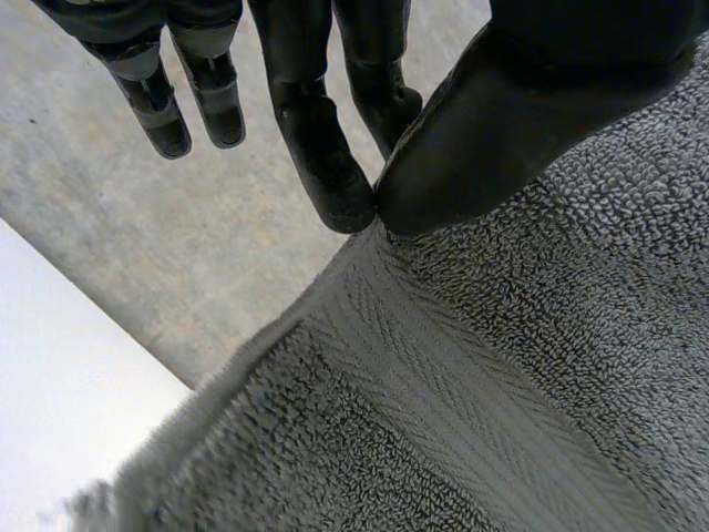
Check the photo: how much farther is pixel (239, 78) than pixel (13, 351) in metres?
0.189

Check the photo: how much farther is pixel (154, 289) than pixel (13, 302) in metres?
0.160

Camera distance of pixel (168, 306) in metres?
0.682

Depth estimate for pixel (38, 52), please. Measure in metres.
0.571

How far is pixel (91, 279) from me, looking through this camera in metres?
0.645

